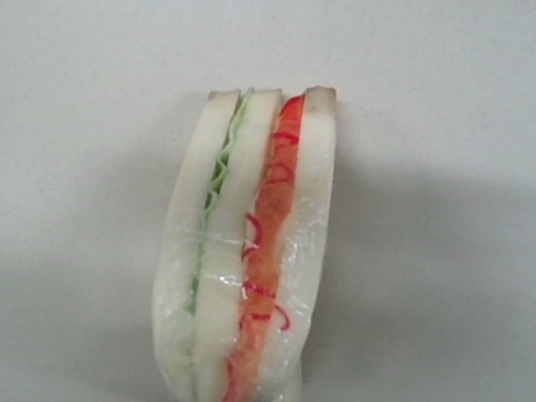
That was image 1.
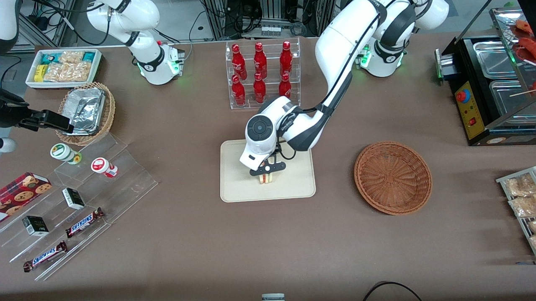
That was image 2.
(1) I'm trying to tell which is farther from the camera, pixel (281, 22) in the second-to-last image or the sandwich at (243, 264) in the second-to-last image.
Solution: Pixel (281, 22) in the second-to-last image
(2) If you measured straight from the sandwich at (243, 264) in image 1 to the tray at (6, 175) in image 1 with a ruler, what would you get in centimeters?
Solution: About 12.8 cm
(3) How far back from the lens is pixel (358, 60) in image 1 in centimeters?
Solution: About 19.3 cm
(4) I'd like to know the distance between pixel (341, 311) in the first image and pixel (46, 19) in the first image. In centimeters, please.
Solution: About 16.7 cm
